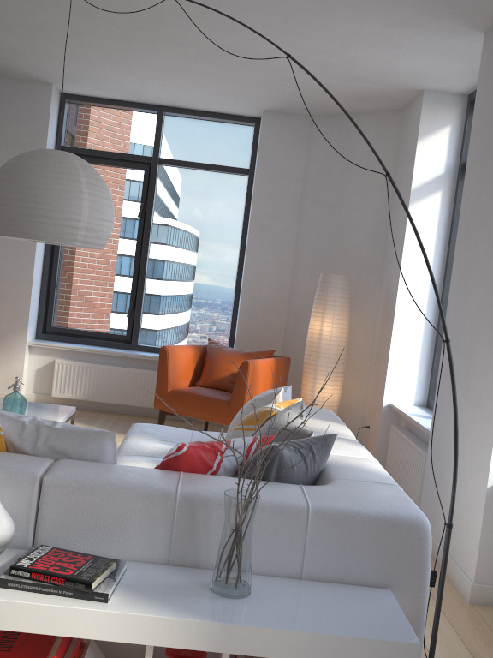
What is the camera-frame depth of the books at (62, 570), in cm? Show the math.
Edge pixels: (19, 558), (106, 576)
True span across the view ≈ 24.9 cm
Span in the image = √((106 − 19)² + (576 − 558)²) = 89 px
Focal length ≈ 760 px
Distance = focal length × true span ÷ span in the image = 760 × 24.9 ÷ 89 = 212.6 cm
